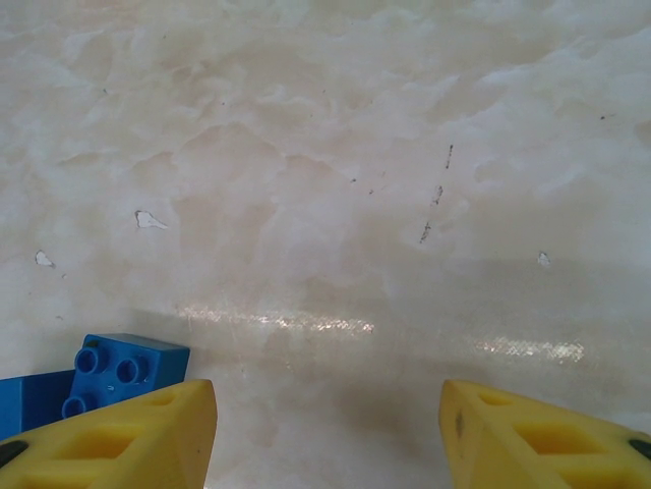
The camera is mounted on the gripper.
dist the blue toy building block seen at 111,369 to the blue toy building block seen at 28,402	26 mm
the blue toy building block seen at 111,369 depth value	137 mm
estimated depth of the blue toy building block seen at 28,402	130 mm
